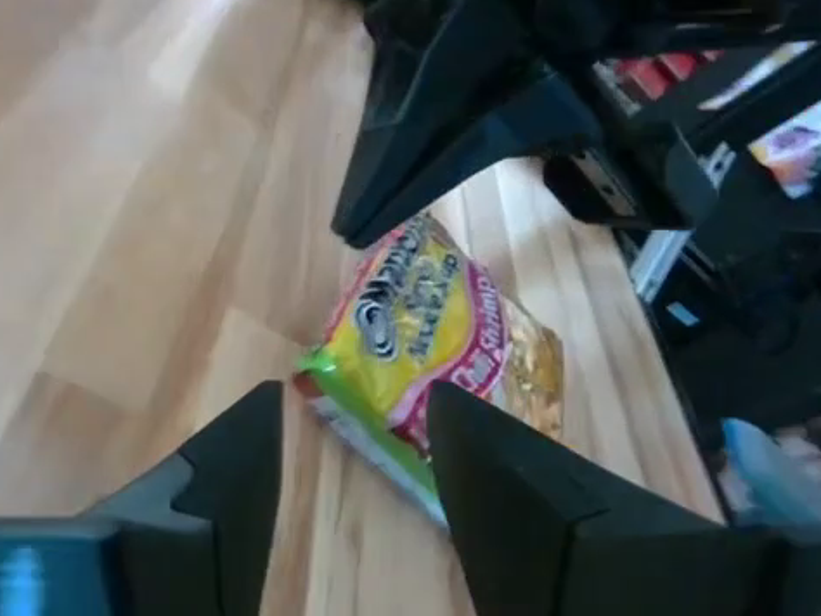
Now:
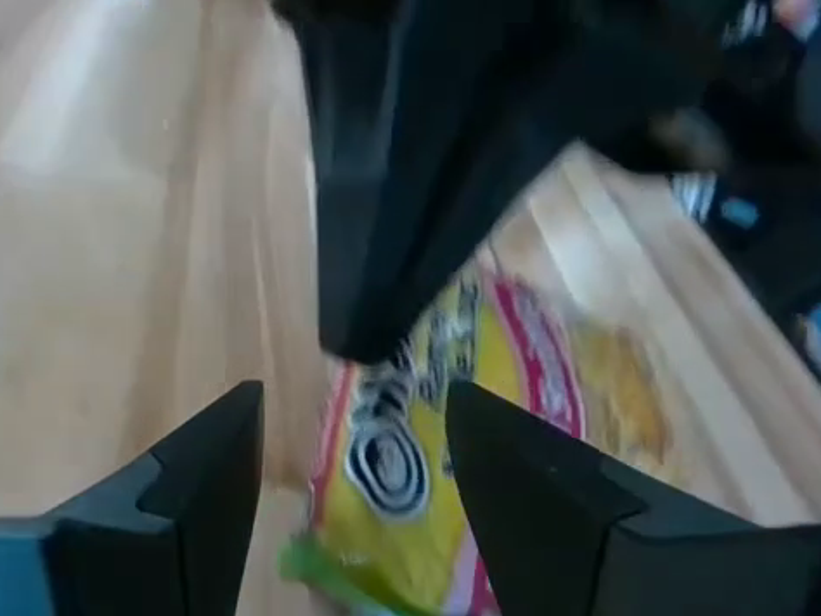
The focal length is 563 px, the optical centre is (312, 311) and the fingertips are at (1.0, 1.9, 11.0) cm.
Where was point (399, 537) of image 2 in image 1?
[374, 368]
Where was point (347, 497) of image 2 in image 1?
[351, 326]
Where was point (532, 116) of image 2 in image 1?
[500, 119]
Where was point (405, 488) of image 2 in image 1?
[383, 345]
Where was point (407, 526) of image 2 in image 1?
[381, 365]
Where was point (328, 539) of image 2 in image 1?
[330, 350]
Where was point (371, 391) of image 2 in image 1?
[374, 287]
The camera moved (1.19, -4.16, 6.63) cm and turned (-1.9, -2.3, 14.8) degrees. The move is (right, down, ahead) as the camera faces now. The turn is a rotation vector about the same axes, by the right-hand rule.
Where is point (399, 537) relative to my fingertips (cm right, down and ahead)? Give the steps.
Match in image 1: (374, 368)
Lens distortion: small
With the camera's turn undone = (374, 368) rotated by (1.9, 2.3, -14.8) degrees = (407, 329)
Parallax in y = 329 − 537 = -208 px
Pixels from centre = 329 − 311 = 18 px
Depth = (focal length × move down − pixels from centre × move ahead) ÷ parallax = (563 × (-4.16) − 18 × 6.63) ÷ (-208) = (-2342.08 − 119.34) ÷ (-208) = -2461.42 ÷ (-208) = 11.8 cm
Right of the camera = (x − centre x) × depth ÷ focal length = (399 − 312) × 11.8 ÷ 563 = 1.8 cm
Down from the camera = (y − centre y) × depth ÷ focal length = (537 − 311) × 11.8 ÷ 563 = 4.7 cm
Offset = (right, down, depth) − fingertips = (1.8, 4.7, 11.8) − (1.0, 1.9, 11.0) = (0.8, 2.8, 0.8) cm
Between the fingers? no
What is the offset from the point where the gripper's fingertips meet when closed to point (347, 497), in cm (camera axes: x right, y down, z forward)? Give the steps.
Match in image 1: (351, 326)
Lens distortion: small
With the camera's turn undone = (351, 326) rotated by (1.9, 2.3, -14.8) degrees = (374, 294)
Parallax in y = 294 − 497 = -203 px
Pixels from centre = 294 − 311 = -17 px
Depth = (focal length × move down − pixels from centre × move ahead) ÷ parallax = (563 × (-4.16) − (-17) × 6.63) ÷ (-203) = (-2342.08 − (-112.71)) ÷ (-203) = -2229.37 ÷ (-203) = 11.0 cm
Right of the camera = (x − centre x) × depth ÷ focal length = (347 − 312) × 11.0 ÷ 563 = 0.7 cm
Down from the camera = (y − centre y) × depth ÷ focal length = (497 − 311) × 11.0 ÷ 563 = 3.6 cm
Offset = (right, down, depth) − fingertips = (0.7, 3.6, 11.0) − (1.0, 1.9, 11.0) = (-0.3, 1.7, 0.0) cm
Between the fingers? maybe
